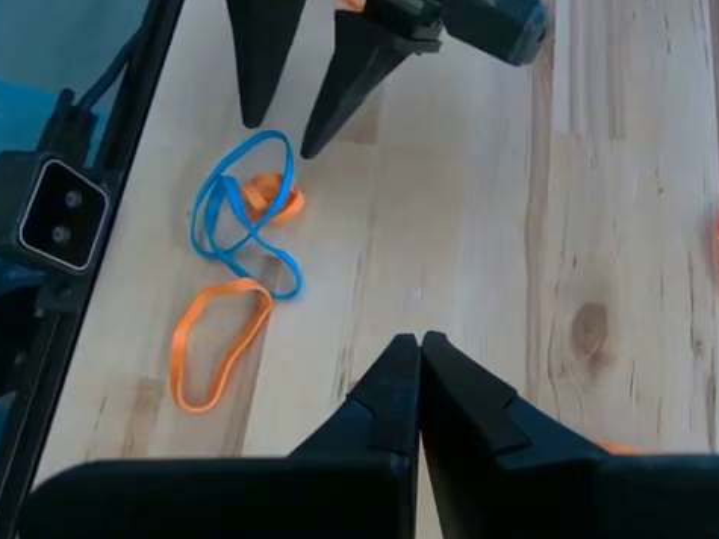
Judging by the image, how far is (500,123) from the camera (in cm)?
26.6

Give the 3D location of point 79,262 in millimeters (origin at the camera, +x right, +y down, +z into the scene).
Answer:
(-135, -3, 242)

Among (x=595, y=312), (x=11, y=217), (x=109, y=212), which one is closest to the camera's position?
(x=11, y=217)

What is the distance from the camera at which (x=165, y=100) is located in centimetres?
28.7

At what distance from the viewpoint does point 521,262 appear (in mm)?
242

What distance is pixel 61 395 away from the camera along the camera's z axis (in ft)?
0.792

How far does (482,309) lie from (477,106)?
114 millimetres

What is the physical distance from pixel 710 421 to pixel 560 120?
16.5cm

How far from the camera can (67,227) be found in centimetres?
23.4

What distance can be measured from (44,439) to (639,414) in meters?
0.277

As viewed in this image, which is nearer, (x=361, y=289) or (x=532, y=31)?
(x=532, y=31)

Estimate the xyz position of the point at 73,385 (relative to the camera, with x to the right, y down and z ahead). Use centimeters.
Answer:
(-13.9, 5.6, 24.3)

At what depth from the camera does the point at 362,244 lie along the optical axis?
0.826 ft

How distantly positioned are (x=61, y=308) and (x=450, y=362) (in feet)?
0.770

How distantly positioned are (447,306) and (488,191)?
66mm

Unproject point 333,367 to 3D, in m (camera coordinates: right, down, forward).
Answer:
(-0.012, 0.046, 0.235)

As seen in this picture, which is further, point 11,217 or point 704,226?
point 704,226

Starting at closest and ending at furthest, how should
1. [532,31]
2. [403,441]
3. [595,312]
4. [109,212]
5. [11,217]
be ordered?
1. [403,441]
2. [532,31]
3. [11,217]
4. [595,312]
5. [109,212]

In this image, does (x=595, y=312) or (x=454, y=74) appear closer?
(x=595, y=312)

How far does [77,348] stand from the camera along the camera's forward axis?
0.812 ft

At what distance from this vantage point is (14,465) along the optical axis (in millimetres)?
233

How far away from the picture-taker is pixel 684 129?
25.6cm

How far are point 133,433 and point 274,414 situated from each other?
6.7 centimetres
